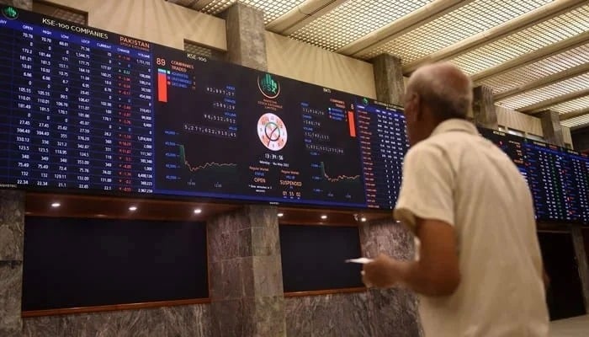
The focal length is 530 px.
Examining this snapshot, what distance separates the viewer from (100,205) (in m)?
5.84

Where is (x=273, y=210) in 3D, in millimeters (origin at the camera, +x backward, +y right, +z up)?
(-6941, -269, -543)

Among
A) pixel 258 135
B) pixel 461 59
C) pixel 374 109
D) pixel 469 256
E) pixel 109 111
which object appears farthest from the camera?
pixel 461 59

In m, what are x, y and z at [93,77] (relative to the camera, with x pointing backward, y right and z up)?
(-5.45, -2.05, 0.92)

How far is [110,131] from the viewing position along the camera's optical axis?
541 centimetres

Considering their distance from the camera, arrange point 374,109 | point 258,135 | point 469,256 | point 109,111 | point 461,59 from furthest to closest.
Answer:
point 461,59 → point 374,109 → point 258,135 → point 109,111 → point 469,256

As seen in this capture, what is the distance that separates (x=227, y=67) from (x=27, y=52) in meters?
2.33

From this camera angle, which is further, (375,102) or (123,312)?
(375,102)

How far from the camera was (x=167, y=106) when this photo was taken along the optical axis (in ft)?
19.5

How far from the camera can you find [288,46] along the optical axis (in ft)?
28.4

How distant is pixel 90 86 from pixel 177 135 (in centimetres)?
103

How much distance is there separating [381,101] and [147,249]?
446 centimetres

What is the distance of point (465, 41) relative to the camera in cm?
927

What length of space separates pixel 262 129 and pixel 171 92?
1.28 metres

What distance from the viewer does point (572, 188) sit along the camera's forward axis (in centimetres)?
1169

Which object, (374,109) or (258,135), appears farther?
(374,109)

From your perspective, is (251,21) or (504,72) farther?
(504,72)

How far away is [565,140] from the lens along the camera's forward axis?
14.3 m

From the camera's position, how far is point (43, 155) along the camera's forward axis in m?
4.96

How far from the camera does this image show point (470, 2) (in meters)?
8.02

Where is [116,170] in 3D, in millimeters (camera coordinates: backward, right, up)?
(-5352, -1788, -21)

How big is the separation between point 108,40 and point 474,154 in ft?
16.8

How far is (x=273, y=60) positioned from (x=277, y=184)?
257 centimetres
